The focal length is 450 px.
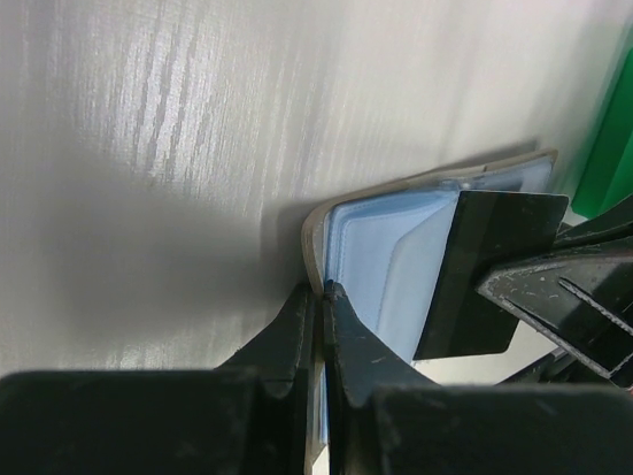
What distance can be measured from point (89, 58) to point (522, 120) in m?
0.18

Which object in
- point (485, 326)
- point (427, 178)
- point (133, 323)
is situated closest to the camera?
point (133, 323)

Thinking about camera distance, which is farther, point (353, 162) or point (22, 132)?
point (353, 162)

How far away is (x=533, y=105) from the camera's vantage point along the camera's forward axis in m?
0.20

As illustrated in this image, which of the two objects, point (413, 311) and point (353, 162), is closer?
point (353, 162)

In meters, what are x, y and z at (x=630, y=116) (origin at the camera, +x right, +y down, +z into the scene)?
(0.176, -0.068, 0.249)

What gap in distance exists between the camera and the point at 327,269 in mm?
143

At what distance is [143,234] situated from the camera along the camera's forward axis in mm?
102

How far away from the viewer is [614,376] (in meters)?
0.20

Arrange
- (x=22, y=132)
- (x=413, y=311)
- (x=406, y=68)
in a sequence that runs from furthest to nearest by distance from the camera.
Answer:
(x=413, y=311)
(x=406, y=68)
(x=22, y=132)

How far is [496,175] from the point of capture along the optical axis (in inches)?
7.37

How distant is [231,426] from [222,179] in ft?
0.28

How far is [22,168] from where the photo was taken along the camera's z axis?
8.1 centimetres

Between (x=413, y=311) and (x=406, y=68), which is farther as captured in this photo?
(x=413, y=311)

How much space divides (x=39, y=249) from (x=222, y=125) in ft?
0.15

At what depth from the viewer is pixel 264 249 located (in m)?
0.13

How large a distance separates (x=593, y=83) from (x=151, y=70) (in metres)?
0.24

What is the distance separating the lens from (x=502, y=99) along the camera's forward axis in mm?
181

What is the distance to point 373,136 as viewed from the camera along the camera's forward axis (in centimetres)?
14.0

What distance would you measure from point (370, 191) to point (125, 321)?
0.08 m

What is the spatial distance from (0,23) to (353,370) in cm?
8.1

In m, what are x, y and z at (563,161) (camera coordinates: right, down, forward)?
(0.140, -0.043, 0.252)

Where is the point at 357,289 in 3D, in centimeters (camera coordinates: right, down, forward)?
(1.4, 1.8, 15.8)
